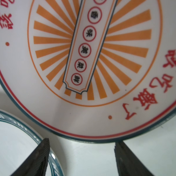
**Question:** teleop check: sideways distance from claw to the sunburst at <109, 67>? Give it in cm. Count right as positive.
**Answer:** +2.5

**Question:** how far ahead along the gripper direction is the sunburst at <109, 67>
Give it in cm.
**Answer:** 2.2

